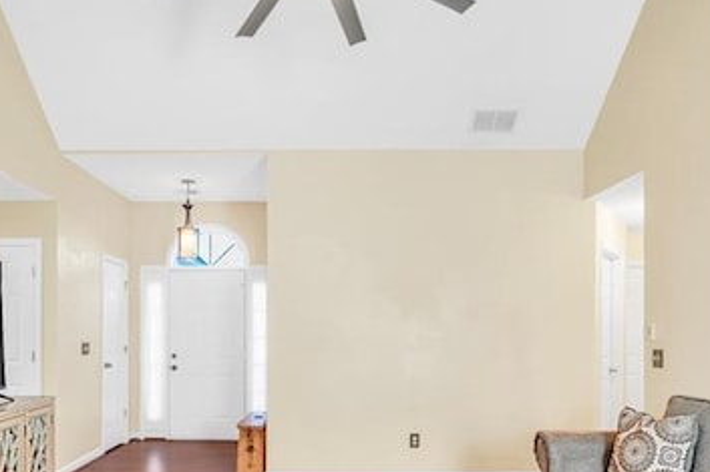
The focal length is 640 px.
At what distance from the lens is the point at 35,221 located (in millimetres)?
5051

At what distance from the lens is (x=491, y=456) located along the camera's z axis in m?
5.01

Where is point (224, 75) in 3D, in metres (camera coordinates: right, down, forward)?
(-0.94, -1.13, 4.68)

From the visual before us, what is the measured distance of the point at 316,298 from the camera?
16.7ft

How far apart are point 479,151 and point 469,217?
0.54 metres

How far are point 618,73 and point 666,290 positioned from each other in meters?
1.68

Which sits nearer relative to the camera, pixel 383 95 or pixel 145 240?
pixel 383 95

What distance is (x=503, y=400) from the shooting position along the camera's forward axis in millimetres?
5087

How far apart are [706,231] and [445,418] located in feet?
7.74

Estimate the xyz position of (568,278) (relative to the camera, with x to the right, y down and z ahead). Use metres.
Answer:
(1.71, 0.36, 5.25)

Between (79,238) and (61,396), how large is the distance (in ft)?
4.52

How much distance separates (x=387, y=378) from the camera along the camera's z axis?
5060 mm

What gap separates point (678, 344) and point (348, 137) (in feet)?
9.07

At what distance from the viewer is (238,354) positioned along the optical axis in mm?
6765

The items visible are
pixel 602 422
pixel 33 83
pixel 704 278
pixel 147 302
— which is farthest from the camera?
pixel 147 302

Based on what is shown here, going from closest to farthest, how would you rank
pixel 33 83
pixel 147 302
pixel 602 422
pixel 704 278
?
1. pixel 704 278
2. pixel 33 83
3. pixel 602 422
4. pixel 147 302

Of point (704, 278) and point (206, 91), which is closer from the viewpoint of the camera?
point (704, 278)

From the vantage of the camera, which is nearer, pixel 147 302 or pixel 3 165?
pixel 3 165

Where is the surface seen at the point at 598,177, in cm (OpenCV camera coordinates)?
(185, -42, 508)

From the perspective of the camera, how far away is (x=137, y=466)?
5271 mm

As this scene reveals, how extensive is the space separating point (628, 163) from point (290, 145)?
2.48 meters

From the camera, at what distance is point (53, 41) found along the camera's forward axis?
4.39 meters

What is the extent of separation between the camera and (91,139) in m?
5.05
